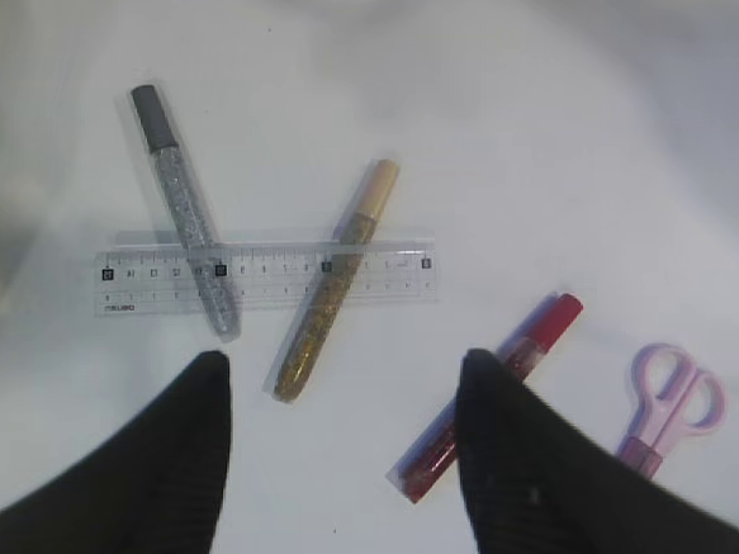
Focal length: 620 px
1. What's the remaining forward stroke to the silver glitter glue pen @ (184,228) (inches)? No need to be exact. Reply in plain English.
Projected onto the approach axis, the distance from the fingertips to the silver glitter glue pen @ (184,228) comes to 7 in.
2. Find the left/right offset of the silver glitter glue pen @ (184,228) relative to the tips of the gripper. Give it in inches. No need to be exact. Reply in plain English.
To be in line with the silver glitter glue pen @ (184,228), the fingertips should slide 3 in to the left.
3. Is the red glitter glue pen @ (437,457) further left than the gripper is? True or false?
false
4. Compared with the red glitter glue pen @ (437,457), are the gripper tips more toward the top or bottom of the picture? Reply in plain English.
The gripper tips are closer to the top edge than the red glitter glue pen @ (437,457).
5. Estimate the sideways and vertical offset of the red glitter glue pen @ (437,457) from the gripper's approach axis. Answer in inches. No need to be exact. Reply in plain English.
Aligning the claw with the red glitter glue pen @ (437,457) in the tool frame takes 2 in to the right and 5 in down.
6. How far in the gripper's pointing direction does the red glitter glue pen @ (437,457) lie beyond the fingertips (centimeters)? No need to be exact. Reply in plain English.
Along the gripper's pointing direction, the red glitter glue pen @ (437,457) lies ahead of the fingertips by 14 cm.
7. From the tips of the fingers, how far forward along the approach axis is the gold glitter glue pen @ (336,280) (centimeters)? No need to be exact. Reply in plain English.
Projected onto the approach axis, the distance from the fingertips to the gold glitter glue pen @ (336,280) comes to 17 cm.
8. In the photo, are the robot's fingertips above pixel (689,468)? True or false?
True.
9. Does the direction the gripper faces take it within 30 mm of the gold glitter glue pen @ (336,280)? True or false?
false
